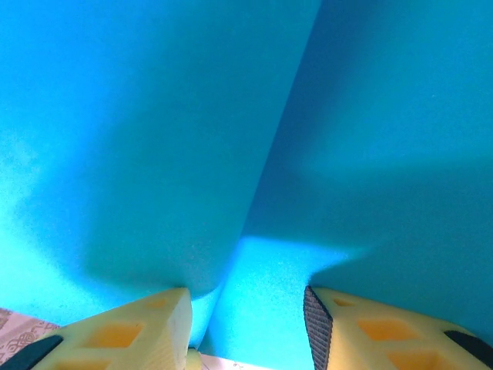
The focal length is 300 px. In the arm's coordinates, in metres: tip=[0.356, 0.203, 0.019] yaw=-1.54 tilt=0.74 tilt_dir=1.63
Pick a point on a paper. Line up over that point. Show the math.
Paper: pixel (154, 139)
Where the gripper would land: (258, 294)
Offset right in the picture ~ -0.016 m
Offset up in the picture ~ 0.053 m
Picture right, in the arm's axes = (cos(yaw), sin(yaw)) = (cos(-1.54), sin(-1.54)) = (0.031, -1.000)
Picture up, in the arm's axes = (-sin(yaw), cos(yaw)) = (1.000, 0.031)
Move = offset right * picture right + offset up * picture up = -0.016 * (0.031, -1.000) + 0.053 * (1.000, 0.031) = (0.053, 0.018) m
New position = tip + move = (0.356, 0.203) + (0.053, 0.018) = (0.409, 0.221) m
Distance to move = sqrt(0.053**2 + 0.018**2) = 0.056 m
Lined up before the move (within 0.02 m)? 0.056 >= 0.02, so no
